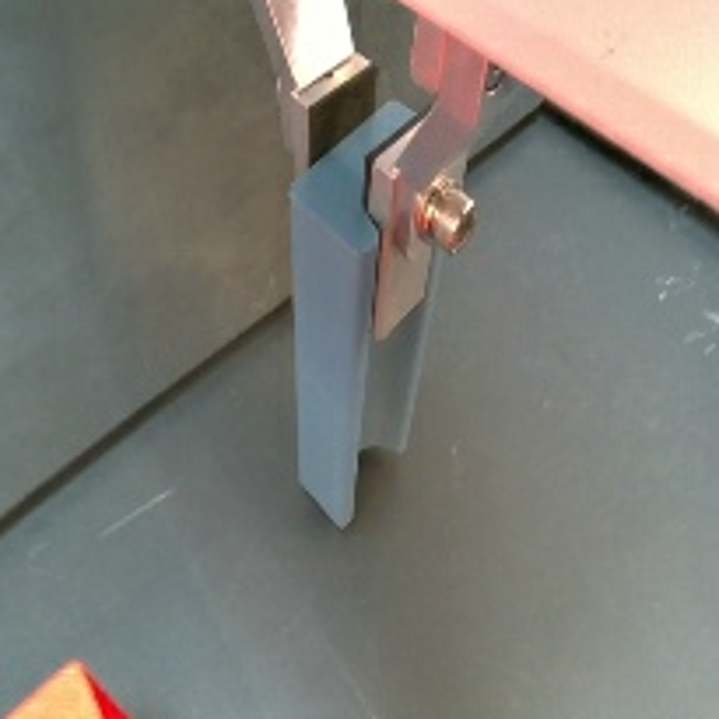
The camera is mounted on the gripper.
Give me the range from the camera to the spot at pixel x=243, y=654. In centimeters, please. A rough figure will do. The spot at pixel x=243, y=654 sits about 18 cm away.
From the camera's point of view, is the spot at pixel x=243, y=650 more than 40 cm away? Nope
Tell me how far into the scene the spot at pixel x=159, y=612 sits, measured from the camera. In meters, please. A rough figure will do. Maybe 0.19 m.
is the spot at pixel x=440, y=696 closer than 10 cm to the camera Nope
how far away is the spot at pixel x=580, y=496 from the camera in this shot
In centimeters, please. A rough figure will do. 21 cm from the camera.
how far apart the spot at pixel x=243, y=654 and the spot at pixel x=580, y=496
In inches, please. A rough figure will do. Estimated: 5 in.
